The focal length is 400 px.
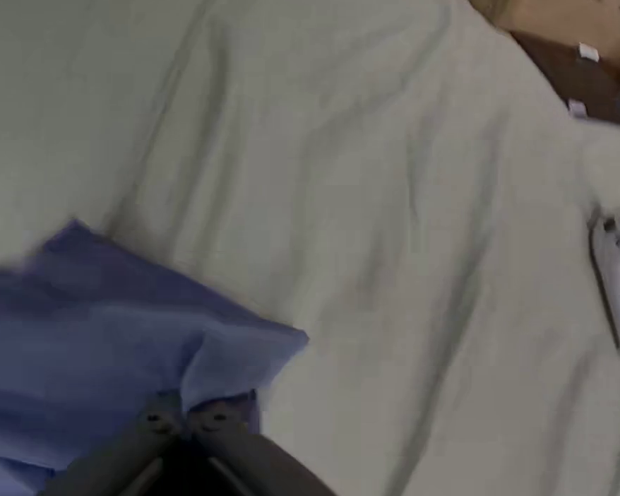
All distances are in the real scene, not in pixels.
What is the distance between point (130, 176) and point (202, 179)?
0.06 meters

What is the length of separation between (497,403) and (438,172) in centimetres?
17.8

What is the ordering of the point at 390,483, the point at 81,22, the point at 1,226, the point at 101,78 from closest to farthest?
the point at 390,483, the point at 1,226, the point at 101,78, the point at 81,22

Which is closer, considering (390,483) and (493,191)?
(390,483)

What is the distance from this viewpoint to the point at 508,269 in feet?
0.95

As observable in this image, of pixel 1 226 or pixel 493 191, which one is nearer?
pixel 1 226

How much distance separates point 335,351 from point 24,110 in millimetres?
335

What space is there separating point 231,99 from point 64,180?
0.507ft

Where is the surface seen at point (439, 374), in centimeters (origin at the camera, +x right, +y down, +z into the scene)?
(8.5, 7.8, 24.5)

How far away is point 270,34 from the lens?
375mm

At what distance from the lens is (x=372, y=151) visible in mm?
317

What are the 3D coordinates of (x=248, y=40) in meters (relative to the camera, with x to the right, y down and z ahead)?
(-0.051, -0.207, 0.366)

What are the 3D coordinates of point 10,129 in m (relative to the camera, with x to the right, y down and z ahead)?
(-0.259, -0.108, 0.274)

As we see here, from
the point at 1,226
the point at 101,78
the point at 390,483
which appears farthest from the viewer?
the point at 101,78

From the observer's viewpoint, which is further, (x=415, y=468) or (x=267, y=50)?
(x=267, y=50)

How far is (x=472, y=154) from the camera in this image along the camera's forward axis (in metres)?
0.34

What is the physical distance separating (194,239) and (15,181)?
0.16 meters

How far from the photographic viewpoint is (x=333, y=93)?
1.124 ft

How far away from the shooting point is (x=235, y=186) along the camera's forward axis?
28.0 cm

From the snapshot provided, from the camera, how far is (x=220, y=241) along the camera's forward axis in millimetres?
258

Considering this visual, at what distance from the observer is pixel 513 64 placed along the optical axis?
43.4 centimetres

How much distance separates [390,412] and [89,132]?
30.4cm

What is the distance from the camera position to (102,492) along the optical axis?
5.9 centimetres
